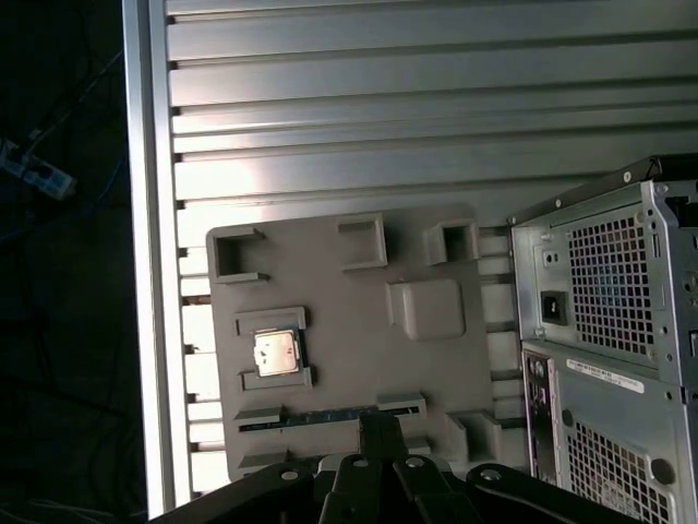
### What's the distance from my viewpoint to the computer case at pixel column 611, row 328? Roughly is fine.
25 centimeters.

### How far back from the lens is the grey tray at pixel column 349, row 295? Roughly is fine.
35 centimeters.

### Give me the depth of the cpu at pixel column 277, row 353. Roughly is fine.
33 centimeters.

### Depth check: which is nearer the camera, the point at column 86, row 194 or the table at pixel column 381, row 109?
The table at pixel column 381, row 109.

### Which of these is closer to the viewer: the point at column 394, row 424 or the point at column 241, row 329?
The point at column 394, row 424.

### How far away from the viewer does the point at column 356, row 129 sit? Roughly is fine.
36 centimeters.

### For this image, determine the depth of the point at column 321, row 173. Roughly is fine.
36 centimeters.

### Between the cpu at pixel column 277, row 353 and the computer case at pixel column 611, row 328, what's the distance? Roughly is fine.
23 centimeters.

